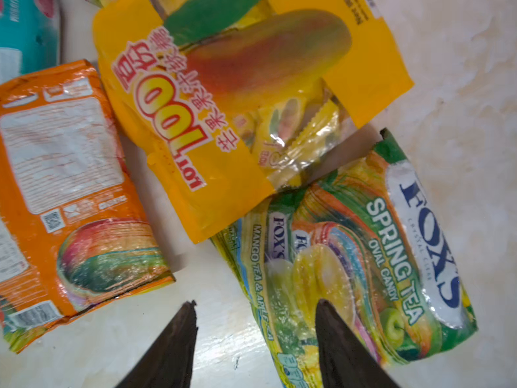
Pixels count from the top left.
Question: If the photo were cut along a vertical line running between the orange packet at 48,220 and the yellow packet at 201,73, which piece would hold the yellow packet at 201,73, the right or left one?
Answer: Right.

Question: Would it be a mistake to describe the yellow packet at 201,73 as being to the left of the orange packet at 48,220 in this photo?
Answer: Yes.

